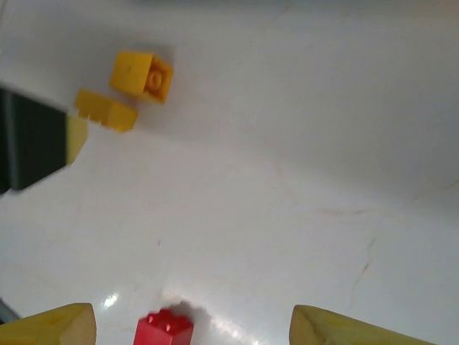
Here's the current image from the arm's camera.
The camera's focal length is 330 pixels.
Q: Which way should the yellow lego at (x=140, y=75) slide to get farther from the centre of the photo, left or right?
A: Left
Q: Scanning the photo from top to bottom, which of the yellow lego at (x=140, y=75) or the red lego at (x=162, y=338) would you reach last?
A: The red lego
